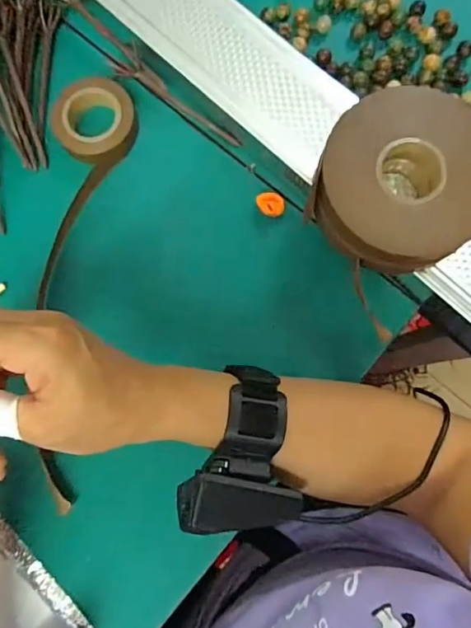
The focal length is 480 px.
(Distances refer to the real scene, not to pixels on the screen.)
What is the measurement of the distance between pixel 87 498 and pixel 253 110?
301 mm

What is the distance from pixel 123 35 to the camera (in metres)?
0.365

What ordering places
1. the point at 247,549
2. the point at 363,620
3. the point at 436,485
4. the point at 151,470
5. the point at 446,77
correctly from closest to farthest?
the point at 363,620, the point at 436,485, the point at 151,470, the point at 446,77, the point at 247,549

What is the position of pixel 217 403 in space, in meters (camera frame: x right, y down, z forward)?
(-0.010, 0.051, 0.277)

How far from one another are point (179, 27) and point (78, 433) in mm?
303

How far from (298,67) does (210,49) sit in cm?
6.8

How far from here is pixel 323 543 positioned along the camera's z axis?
426 millimetres

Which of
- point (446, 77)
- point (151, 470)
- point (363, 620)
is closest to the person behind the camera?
point (363, 620)

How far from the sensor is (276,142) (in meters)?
0.353

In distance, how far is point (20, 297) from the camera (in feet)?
1.193

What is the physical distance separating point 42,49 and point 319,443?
36.2cm

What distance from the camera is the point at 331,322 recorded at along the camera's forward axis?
0.353 meters

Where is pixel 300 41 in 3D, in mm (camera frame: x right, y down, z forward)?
(51, -215, 381)

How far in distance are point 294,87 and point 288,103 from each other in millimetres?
12

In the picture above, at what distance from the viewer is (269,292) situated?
36.4cm

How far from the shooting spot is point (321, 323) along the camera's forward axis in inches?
13.97

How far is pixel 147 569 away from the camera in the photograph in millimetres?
329

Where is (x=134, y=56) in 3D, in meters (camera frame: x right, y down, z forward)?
(-0.077, -0.195, 0.366)

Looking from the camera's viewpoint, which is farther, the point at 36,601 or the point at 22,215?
the point at 22,215

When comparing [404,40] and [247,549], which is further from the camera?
[247,549]

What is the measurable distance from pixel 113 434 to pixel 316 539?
0.871ft

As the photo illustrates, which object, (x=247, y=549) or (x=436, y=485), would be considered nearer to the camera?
(x=436, y=485)

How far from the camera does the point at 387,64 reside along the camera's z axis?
378 millimetres
